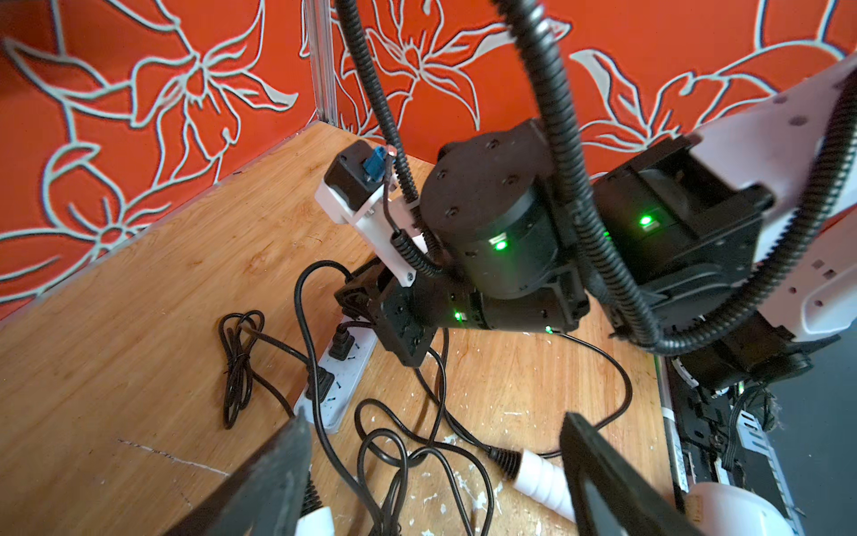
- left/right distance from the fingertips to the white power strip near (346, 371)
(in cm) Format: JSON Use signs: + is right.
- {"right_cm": -9.0}
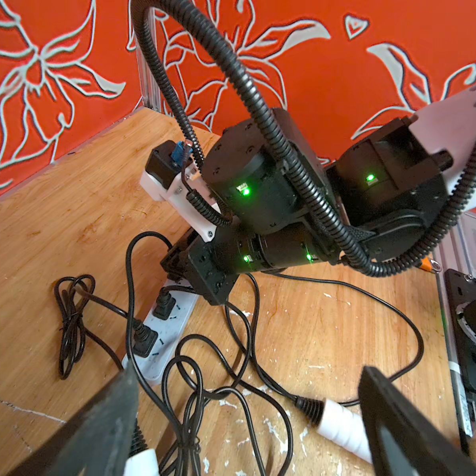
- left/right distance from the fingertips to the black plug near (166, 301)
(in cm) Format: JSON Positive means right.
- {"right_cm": -9.3}
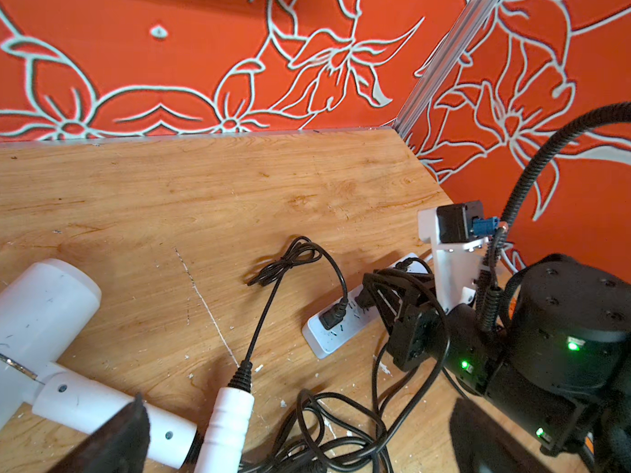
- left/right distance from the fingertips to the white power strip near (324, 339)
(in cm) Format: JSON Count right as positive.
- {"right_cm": 3.1}
